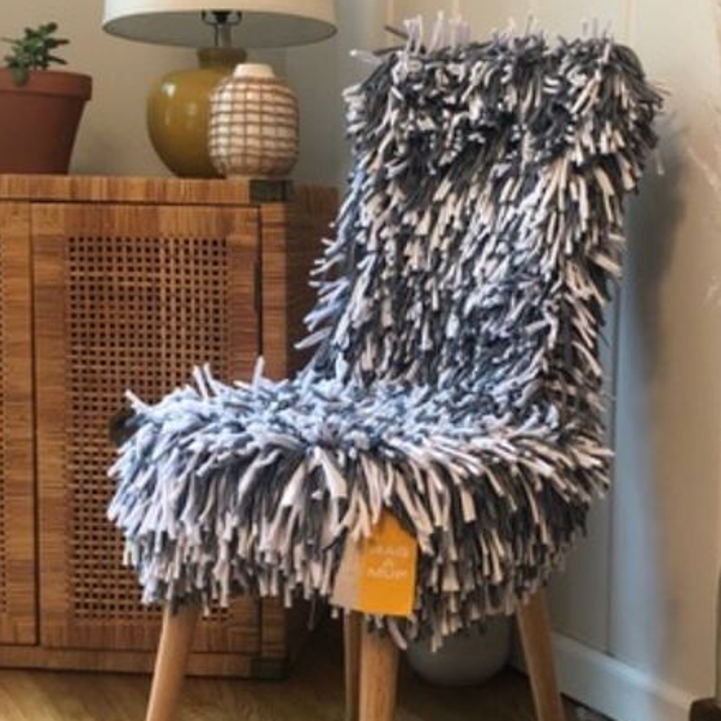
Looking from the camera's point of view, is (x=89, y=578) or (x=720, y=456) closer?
(x=720, y=456)

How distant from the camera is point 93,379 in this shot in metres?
1.76

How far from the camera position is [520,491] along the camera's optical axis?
46.2 inches

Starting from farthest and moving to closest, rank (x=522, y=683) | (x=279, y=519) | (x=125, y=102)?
1. (x=125, y=102)
2. (x=522, y=683)
3. (x=279, y=519)

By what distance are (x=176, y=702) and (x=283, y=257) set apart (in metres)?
0.64

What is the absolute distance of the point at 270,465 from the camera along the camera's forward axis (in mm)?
1165

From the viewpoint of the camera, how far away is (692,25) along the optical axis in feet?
4.80

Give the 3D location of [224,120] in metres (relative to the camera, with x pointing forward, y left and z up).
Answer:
(1.75, 0.18, 0.32)

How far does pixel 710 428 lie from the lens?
145cm

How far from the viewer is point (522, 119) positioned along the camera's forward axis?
1.46 m

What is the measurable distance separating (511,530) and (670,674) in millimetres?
476

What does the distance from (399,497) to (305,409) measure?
0.82 ft

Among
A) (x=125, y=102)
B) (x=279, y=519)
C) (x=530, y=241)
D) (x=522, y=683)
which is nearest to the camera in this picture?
(x=279, y=519)

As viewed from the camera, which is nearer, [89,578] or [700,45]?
[700,45]

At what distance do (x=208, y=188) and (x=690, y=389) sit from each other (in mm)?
683

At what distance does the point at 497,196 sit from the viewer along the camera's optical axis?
1476mm

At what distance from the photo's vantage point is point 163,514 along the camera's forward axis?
121 cm

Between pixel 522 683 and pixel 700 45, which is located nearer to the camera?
pixel 700 45

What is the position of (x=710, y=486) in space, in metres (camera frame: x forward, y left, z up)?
(1.45, -0.40, -0.14)

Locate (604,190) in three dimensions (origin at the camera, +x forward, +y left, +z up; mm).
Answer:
(1358, -260, 181)

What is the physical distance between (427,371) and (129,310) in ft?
1.52

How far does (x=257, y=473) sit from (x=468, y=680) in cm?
70

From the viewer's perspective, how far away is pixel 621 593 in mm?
1607
